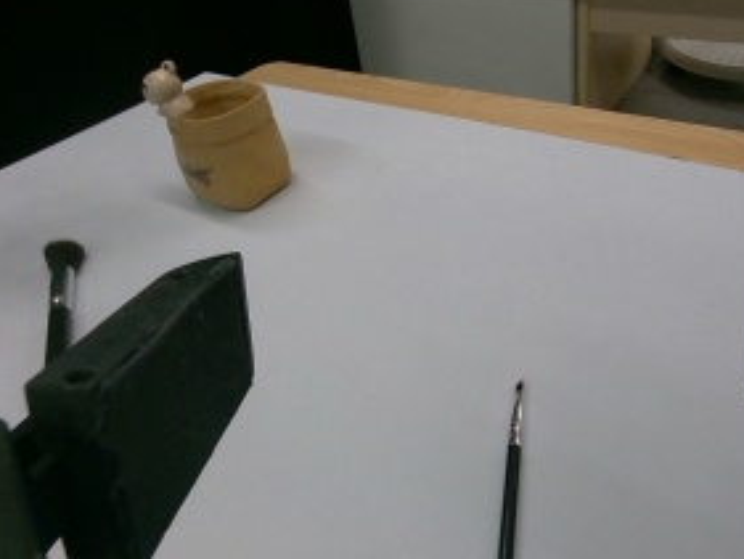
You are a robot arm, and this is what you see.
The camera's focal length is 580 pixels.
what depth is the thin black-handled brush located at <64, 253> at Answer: From the lens, the thin black-handled brush located at <64, 253> is about 39.6 cm away.
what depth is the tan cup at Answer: From the lens, the tan cup is about 40.3 cm away.
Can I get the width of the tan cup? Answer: The true width of the tan cup is 7.2 cm.
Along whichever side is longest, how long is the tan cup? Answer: The estimated length of the tan cup is 10.2 cm.
